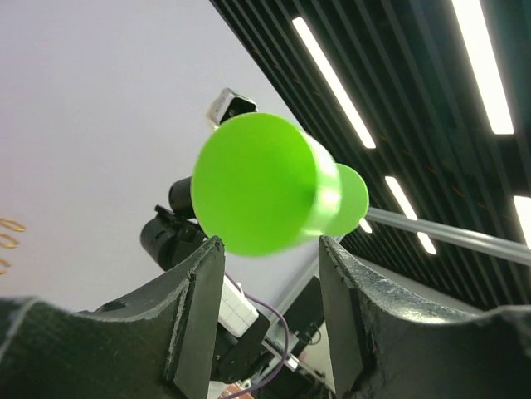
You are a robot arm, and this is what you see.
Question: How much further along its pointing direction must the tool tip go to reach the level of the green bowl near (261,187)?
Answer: Around 46 mm forward.

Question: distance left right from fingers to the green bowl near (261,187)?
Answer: 6 mm to the left to line up with the green bowl near (261,187).

